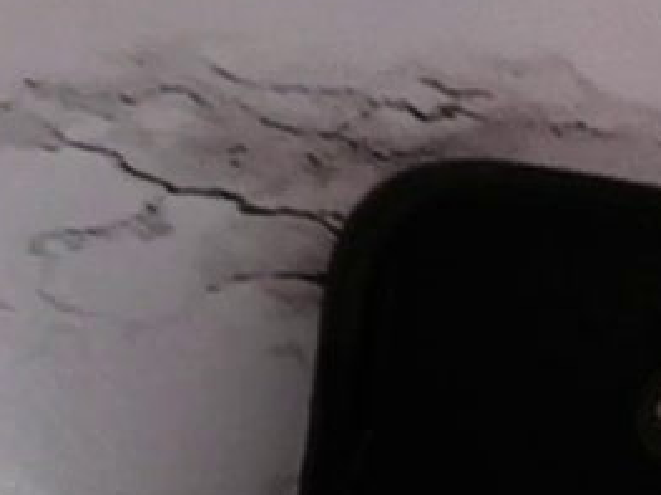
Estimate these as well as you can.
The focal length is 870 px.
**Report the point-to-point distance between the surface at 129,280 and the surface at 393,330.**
Approx. 1.1 inches

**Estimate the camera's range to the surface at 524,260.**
Approx. 3.6 inches

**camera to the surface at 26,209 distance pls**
Approx. 3.6 inches

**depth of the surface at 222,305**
Approx. 3.7 inches

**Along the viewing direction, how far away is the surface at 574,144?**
Approx. 3.8 inches

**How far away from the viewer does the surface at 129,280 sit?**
Approx. 3.6 inches

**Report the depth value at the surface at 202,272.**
Approx. 3.6 inches

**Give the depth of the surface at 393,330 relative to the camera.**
Approx. 3.6 inches

